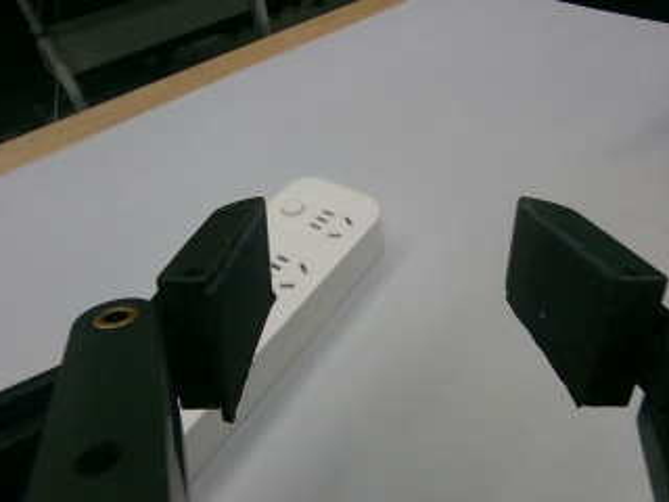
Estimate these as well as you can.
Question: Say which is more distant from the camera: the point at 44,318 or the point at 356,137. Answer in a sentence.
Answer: Of the point at 44,318 and the point at 356,137, the camera is farther from the point at 356,137.

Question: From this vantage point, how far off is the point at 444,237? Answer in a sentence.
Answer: Measured from the camera, the point at 444,237 is 29.2 centimetres away.

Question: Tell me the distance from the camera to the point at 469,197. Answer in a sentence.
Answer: The camera depth at the point at 469,197 is 31.7 centimetres.

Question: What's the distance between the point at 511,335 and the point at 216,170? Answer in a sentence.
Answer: The point at 511,335 and the point at 216,170 are 25.9 centimetres apart.

